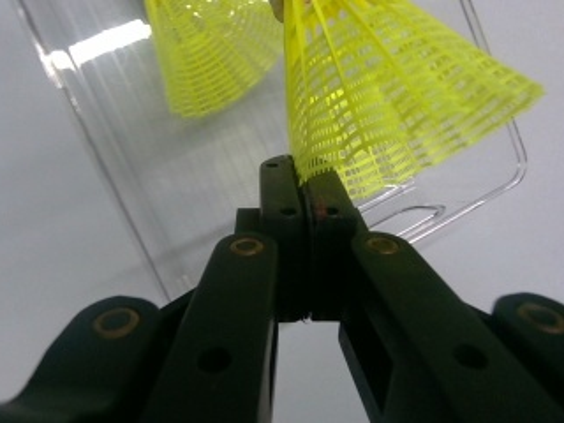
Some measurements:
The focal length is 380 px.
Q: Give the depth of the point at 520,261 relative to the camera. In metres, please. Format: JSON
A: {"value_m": 0.261}
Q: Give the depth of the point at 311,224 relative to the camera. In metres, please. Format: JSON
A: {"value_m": 0.089}
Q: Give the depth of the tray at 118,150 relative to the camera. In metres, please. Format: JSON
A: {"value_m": 0.188}
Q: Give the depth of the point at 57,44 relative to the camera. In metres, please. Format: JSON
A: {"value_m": 0.178}
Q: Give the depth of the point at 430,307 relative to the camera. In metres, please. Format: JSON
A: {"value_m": 0.063}
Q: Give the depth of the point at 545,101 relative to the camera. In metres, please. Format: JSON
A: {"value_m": 0.260}
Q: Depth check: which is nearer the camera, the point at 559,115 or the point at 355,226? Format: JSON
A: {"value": "point at 355,226"}
